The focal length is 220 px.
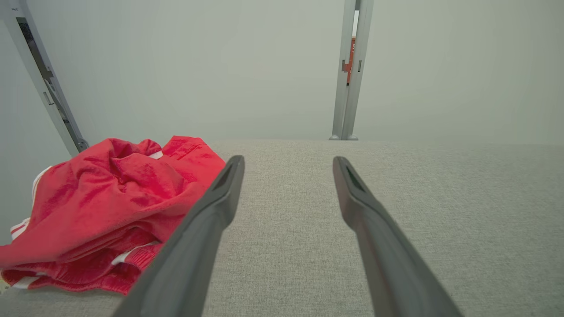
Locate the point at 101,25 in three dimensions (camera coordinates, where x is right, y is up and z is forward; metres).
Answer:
(-0.545, 0.383, 0.625)

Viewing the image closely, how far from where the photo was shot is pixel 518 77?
666 mm

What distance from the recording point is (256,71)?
0.690 meters

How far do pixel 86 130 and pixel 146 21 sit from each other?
1.614ft

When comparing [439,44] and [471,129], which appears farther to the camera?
[471,129]

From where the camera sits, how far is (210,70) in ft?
2.262

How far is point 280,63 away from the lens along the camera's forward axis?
678 millimetres

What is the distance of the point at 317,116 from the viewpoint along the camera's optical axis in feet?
2.487

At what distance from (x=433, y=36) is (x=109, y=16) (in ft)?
3.163

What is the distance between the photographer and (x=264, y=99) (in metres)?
0.734

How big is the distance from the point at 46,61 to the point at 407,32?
1155 mm

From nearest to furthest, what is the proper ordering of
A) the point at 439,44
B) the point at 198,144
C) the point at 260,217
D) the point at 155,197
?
the point at 155,197 → the point at 260,217 → the point at 198,144 → the point at 439,44

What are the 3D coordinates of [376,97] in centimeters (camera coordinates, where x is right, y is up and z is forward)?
(32.2, 18.3, 72.1)

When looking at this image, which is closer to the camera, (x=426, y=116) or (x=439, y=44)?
(x=439, y=44)

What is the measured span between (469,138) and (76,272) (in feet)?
3.507

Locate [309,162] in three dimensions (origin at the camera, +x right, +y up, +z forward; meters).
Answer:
(0.050, -0.018, 0.379)

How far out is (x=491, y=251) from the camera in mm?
220

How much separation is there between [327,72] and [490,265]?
61.0 centimetres

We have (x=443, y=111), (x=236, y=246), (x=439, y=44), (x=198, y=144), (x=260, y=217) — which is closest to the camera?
(x=236, y=246)

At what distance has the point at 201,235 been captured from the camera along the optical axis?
66 mm

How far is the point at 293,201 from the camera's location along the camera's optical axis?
0.960 ft

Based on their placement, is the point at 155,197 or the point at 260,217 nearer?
the point at 155,197

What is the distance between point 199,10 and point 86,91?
497mm
